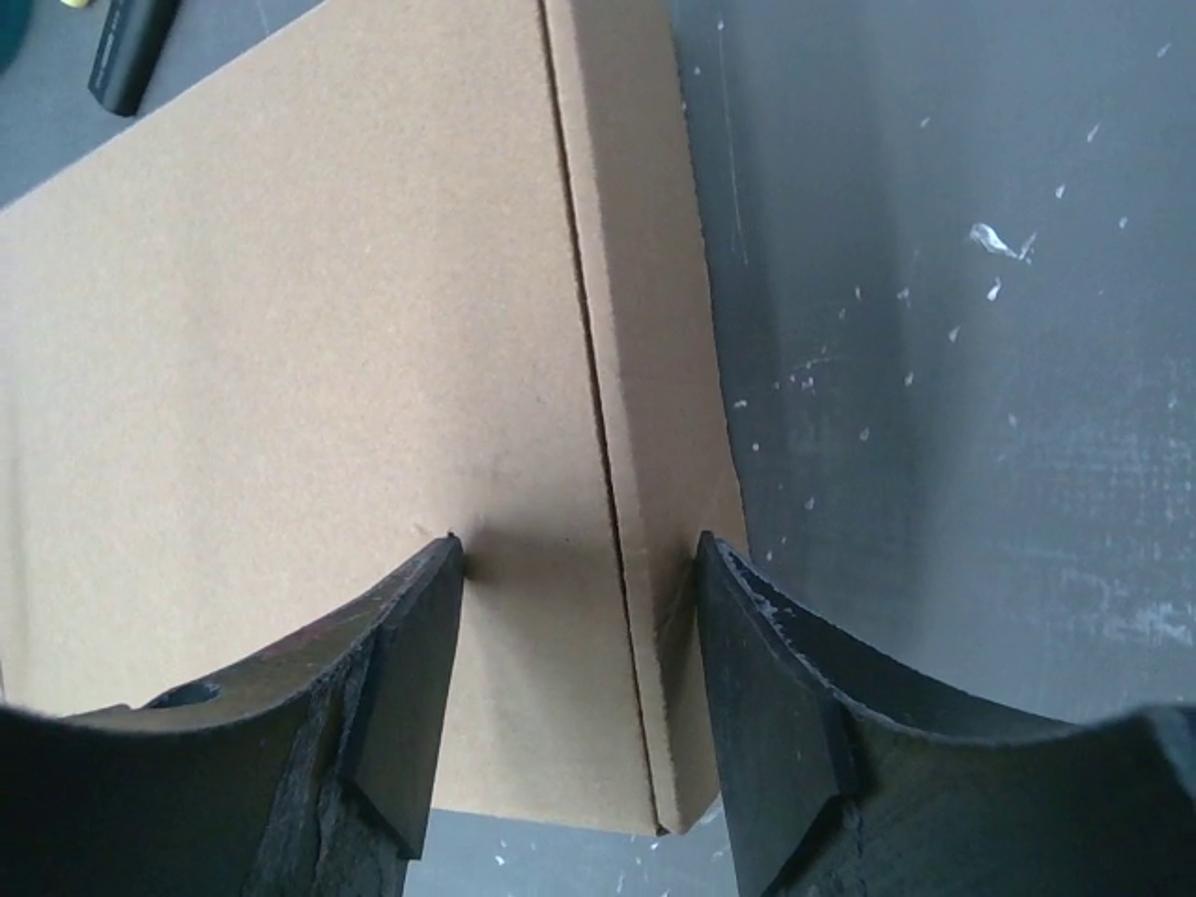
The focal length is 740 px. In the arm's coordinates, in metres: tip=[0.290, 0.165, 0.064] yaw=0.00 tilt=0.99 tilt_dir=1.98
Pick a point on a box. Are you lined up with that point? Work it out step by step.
Box: at (370, 299)
Going straight down, the gripper lands at: (579, 554)
Offset right in the picture ≈ -0.048 m
Offset up in the picture ≈ 0.055 m
Picture right, in the arm's axes = (cos(yaw), sin(yaw)) = (cos(0.00), sin(0.00)) = (1.000, 0.000)
Picture up, in the arm's axes = (-sin(yaw), cos(yaw)) = (0.000, 1.000)
Move = offset right * picture right + offset up * picture up = -0.048 * (1.000, 0.000) + 0.055 * (0.000, 1.000) = (-0.048, 0.055) m
Goal = tip + move = (0.290, 0.165) + (-0.048, 0.055) = (0.242, 0.220) m
Length of the move = sqrt((-0.048)^2 + 0.055^2) = 0.073 m
Lined up (within 0.02 m)? 0.073 >= 0.02, so no
